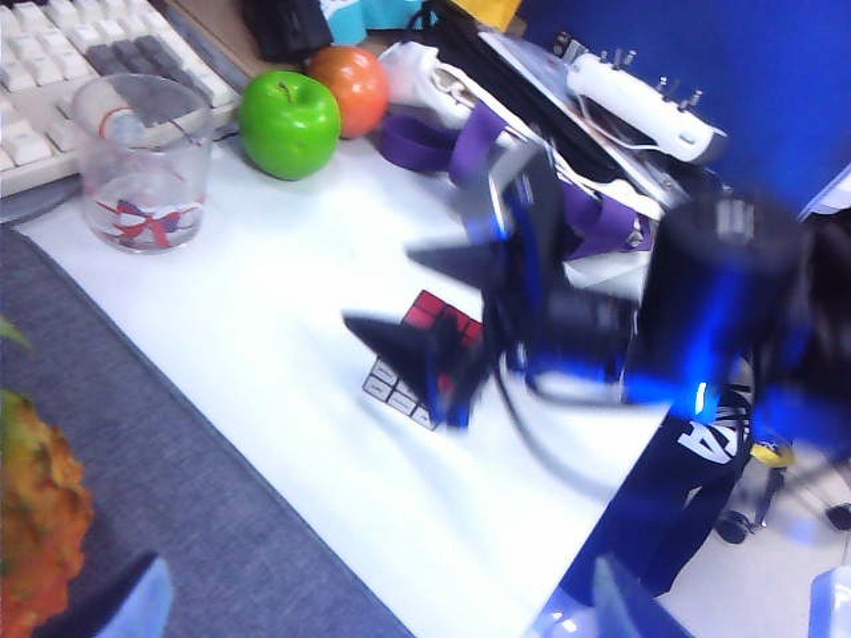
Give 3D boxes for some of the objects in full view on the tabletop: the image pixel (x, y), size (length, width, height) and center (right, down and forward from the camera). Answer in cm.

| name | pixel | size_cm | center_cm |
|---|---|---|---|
| clear plastic cup | [144, 144] | [8.0, 7.5, 8.7] | [-18.5, -9.9, 40.4] |

